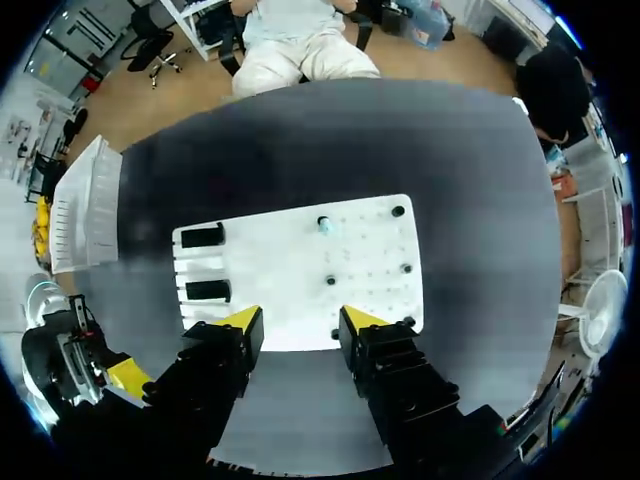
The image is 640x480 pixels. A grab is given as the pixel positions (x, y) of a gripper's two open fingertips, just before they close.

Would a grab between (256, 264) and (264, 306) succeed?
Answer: No

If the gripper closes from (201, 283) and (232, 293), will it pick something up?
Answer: No

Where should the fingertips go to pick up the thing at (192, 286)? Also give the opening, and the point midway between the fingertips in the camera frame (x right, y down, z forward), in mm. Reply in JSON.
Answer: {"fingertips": [[213, 270], [219, 306]], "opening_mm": 43, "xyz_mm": [-106, 64, 221]}

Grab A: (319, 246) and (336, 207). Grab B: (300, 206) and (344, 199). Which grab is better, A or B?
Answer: A

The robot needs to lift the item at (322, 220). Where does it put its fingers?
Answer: [[311, 233], [338, 216]]

